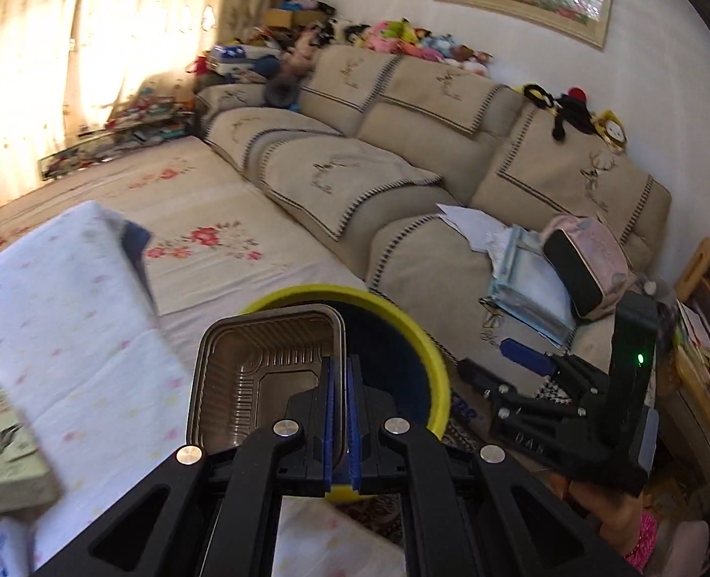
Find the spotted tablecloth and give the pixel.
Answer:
[54,314]

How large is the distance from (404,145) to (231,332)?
1.457 metres

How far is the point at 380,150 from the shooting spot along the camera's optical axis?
4.523ft

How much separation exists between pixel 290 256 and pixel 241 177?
72.2cm

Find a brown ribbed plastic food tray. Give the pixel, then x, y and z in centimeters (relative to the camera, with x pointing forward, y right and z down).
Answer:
(263, 364), at (14.7, -4.6, 3.9)

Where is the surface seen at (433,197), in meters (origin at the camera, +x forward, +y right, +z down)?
(1.118, 0.302, -0.347)

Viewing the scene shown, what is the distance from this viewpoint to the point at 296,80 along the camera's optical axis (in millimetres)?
1772

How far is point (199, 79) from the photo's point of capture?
5.529ft

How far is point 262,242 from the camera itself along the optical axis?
1.148m

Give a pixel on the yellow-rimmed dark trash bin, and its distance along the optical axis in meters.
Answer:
[418, 344], 0.345 meters

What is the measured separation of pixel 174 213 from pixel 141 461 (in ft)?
4.351

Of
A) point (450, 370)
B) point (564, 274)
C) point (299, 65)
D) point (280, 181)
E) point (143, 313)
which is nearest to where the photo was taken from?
point (143, 313)

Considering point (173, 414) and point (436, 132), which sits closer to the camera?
point (173, 414)

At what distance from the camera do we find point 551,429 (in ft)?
0.486

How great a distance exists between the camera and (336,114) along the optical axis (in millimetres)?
1613

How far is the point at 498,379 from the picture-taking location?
0.203 meters

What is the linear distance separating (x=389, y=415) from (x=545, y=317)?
0.776m

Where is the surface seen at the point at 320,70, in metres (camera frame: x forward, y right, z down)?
(1.648, -0.202, -1.443)

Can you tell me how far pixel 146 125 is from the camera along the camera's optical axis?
65.64 inches

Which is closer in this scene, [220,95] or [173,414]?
[173,414]
